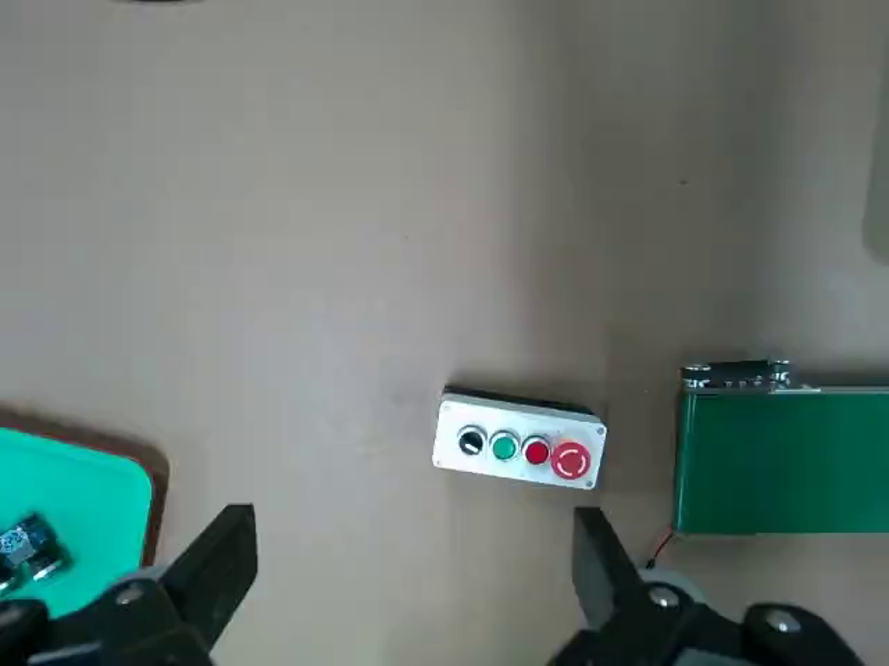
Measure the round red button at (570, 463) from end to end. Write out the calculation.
Physical size: about 3.7 cm
Opposite edges: (570, 441), (570, 479)
Size in the image = 479 - 441 = 38 px
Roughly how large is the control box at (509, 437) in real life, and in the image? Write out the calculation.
Physical size: about 16.9 cm
Opposite edges: (437, 426), (602, 451)
Size in the image = sqrt((602 - 437)^2 + (451 - 426)^2) = 167 px
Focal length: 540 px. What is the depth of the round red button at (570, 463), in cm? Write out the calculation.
Distance = focal length * physical size / size in the image = 540 * 3.7 / 38 = 52.6 cm
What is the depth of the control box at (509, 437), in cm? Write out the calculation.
Distance = focal length * physical size / size in the image = 540 * 16.9 / 167 = 54.6 cm
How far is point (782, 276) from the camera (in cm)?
58.3
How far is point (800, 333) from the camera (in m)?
0.592
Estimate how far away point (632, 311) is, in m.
0.591
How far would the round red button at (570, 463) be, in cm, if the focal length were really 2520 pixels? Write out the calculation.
Distance = focal length * physical size / size in the image = 2520 * 3.7 / 38 = 245.4 cm
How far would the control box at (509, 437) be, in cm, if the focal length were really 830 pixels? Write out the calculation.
Distance = focal length * physical size / size in the image = 830 * 16.9 / 167 = 84.0 cm
